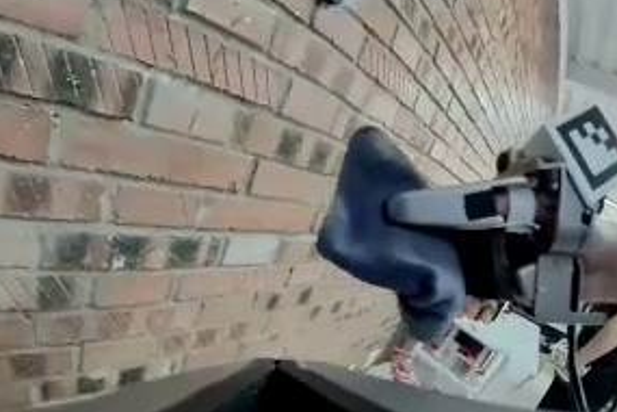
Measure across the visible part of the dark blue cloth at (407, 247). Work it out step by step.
Real span ≈ 12.2 cm
Edges: (338, 178), (464, 304)
Span in the image = √((464 − 338)² + (304 − 178)²) = 178 px
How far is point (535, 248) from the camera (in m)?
0.198
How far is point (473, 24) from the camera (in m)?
0.695
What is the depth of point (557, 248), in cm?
17.9
